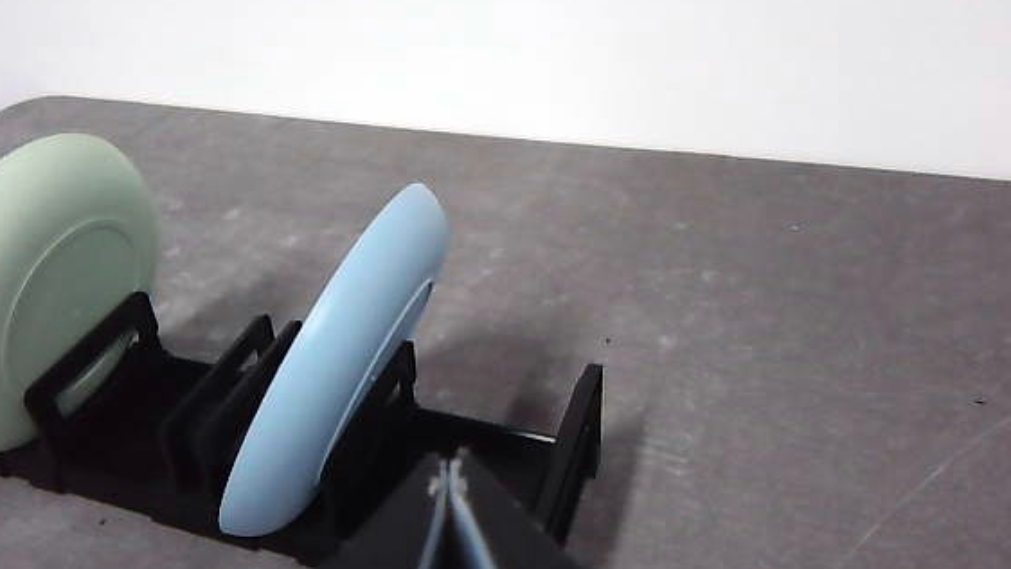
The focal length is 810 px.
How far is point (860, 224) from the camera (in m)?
0.65
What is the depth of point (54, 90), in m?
1.01
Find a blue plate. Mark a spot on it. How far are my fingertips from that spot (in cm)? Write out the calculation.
Where the fingertips would meet: at (449, 474), depth ≈ 13.4 cm
Blue plate: at (369, 307), depth ≈ 33.5 cm
Ahead = object depth - fingertip depth = 33.5 - 13.4 = 20.1 cm
Right of the fingertips ≈ -3.3 cm
Down from the fingertips ≈ -3.1 cm
Distance = √(ahead² + right² + down²) = √(20.1² + (-3.3)² + (-3.1)²) = 20.6 cm
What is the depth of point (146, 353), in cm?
55.0
